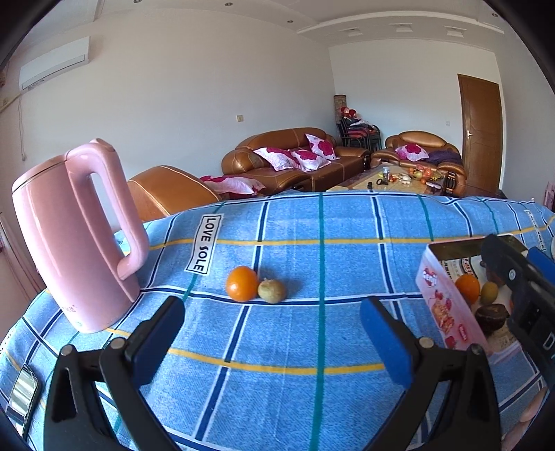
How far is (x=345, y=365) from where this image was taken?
0.14m

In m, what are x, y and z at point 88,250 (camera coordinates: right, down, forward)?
(-0.214, 0.016, 0.179)

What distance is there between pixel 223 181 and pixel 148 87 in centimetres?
149.9

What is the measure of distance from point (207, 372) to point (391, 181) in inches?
71.47

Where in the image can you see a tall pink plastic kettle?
[74, 239]

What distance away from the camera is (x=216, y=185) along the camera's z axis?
131.8 centimetres

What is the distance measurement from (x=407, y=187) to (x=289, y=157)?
4.123ft

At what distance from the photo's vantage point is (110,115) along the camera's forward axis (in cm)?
133.2

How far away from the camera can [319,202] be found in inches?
11.57

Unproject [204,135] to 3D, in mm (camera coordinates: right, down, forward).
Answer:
(-764, -1163, 2136)

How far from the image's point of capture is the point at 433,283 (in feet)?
0.54

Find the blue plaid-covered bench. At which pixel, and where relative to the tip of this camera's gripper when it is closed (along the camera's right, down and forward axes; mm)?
(312, 222), offset (55, -55, 147)

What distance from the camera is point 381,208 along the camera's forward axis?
0.27 meters

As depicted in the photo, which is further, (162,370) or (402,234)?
(402,234)

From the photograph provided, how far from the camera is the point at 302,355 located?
0.16 meters

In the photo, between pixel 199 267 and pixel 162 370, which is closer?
pixel 162 370

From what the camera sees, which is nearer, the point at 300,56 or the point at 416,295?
the point at 416,295

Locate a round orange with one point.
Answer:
[242,283]

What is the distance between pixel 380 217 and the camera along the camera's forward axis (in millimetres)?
261

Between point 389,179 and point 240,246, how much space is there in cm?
169.3

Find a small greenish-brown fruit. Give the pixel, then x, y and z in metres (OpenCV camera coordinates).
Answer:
[272,290], at (0.002, 0.055, 0.212)
